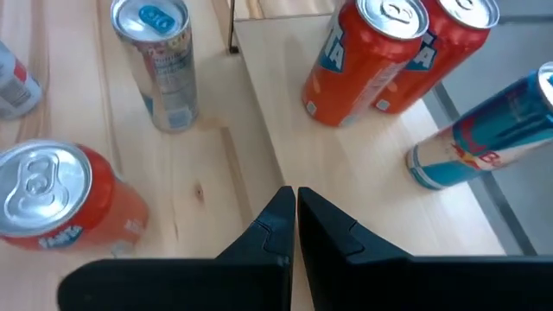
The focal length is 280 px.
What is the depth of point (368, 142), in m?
0.29
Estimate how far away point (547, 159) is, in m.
1.53
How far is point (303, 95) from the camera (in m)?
0.29
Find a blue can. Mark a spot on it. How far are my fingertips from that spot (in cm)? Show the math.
Where the fingertips would meet: pixel (302, 200), depth ≈ 10.9 cm
Blue can: pixel (484, 137), depth ≈ 20.8 cm
Ahead = object depth - fingertip depth = 20.8 - 10.9 = 9.9 cm
Right of the fingertips ≈ 14.6 cm
Down from the fingertips ≈ -2.9 cm
Distance = sqrt(ahead^2 + right^2 + down^2) = sqrt(9.9^2 + 14.6^2 + (-2.9)^2) = 17.9 cm
